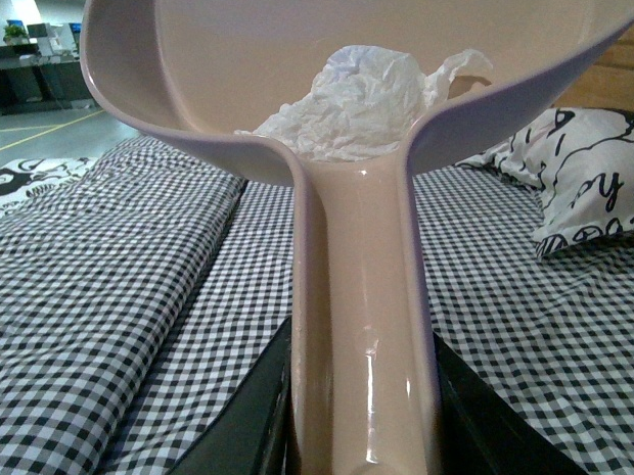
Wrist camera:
which farther the pale pinkish dustpan near (247, 54) vs the trash near (359, 100): pale pinkish dustpan
Distance (the trash near (359, 100), the pale pinkish dustpan near (247, 54)) (meters): 0.078
distance camera to the surface at (341, 338) (meters): 0.090
